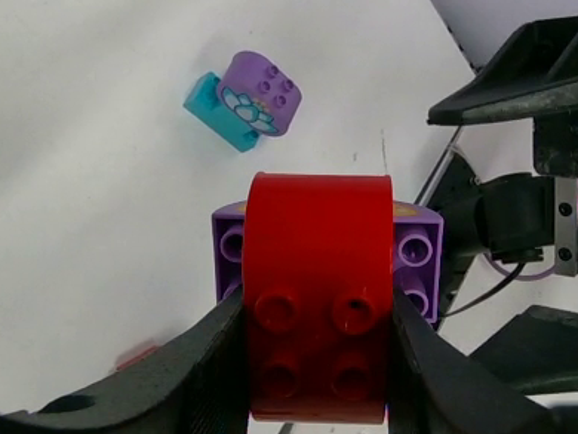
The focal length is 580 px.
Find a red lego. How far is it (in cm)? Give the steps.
Location: (320, 230)
Edges: (313, 420), (319, 177)
Span in the image = √((319 - 313)² + (420 - 177)²) = 243 px
Actual span ≈ 5.4 cm
Distance = focal length × actual span / span in the image = 580 × 5.4 / 243 = 12.9 cm
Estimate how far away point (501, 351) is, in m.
0.205
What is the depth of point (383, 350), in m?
0.124
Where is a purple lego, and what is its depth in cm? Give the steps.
Location: (254, 89)
Edges: (228, 66), (291, 120)
Span in the image = √((291 - 228)² + (120 - 66)²) = 83 px
Actual span ≈ 6.1 cm
Distance = focal length × actual span / span in the image = 580 × 6.1 / 83 = 42.6 cm
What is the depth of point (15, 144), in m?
0.373
